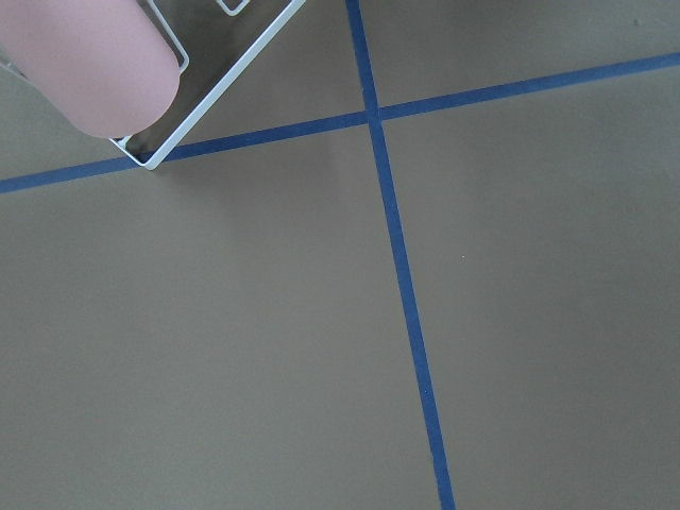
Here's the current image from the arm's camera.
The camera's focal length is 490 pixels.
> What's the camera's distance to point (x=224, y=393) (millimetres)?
362mm or so.
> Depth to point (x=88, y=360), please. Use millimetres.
It's roughly 365mm from the lens.
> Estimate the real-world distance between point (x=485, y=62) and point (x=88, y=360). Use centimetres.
36.7cm or so.
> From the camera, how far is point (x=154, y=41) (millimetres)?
About 281mm.
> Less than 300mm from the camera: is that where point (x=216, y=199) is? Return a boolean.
False
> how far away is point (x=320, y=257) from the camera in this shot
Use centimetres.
36.4cm, roughly.
